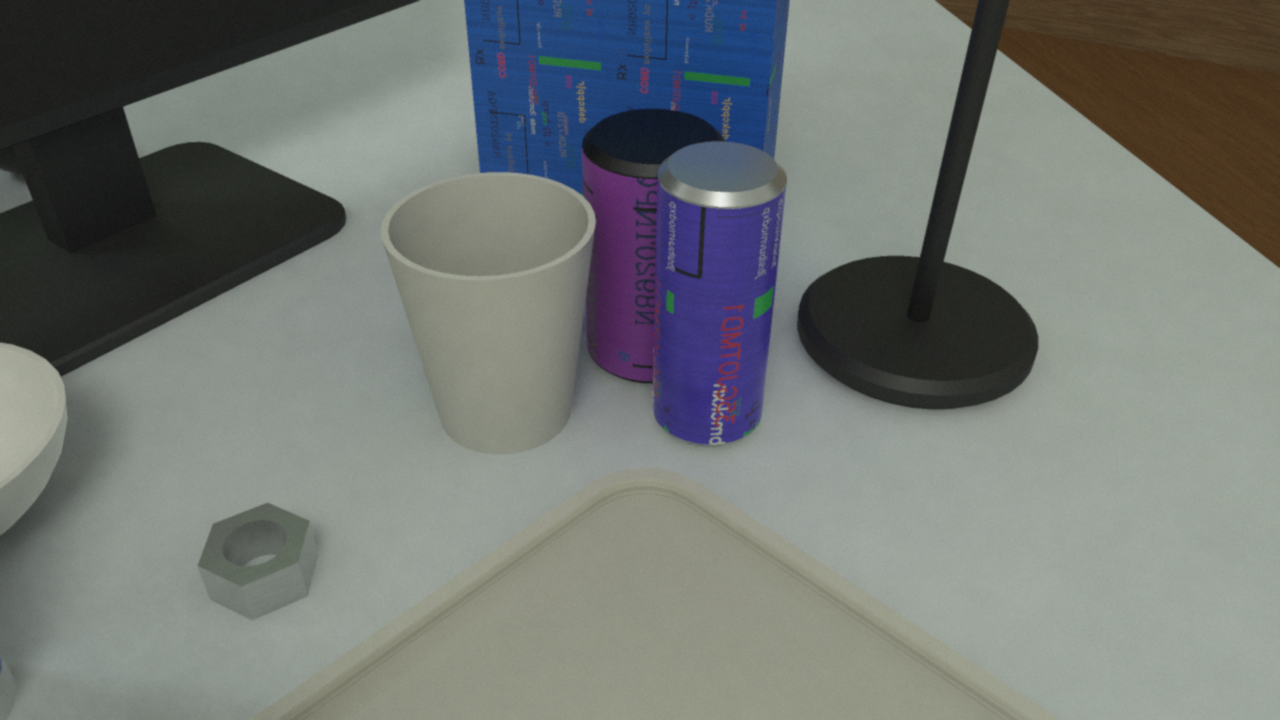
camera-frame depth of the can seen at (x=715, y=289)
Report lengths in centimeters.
roughly 43.3 cm
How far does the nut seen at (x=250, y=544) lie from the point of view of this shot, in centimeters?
roughly 42.9 cm
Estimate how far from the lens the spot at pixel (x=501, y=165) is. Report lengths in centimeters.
roughly 58.4 cm
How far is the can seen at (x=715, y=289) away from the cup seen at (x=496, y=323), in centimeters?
roughly 9.1 cm
